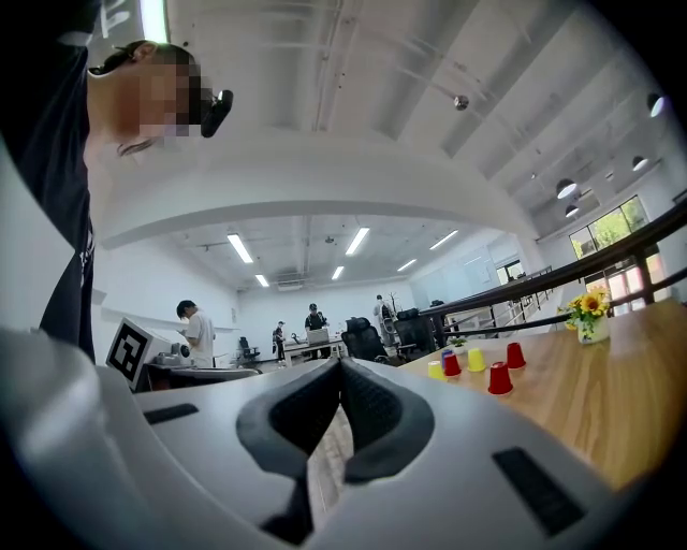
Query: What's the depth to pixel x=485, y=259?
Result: 4.15 metres
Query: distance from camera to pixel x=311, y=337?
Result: 3.05 metres
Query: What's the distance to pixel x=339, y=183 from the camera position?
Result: 1.51 metres
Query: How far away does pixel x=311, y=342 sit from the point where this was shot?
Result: 3.03 metres
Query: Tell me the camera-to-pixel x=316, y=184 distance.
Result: 1.44 metres
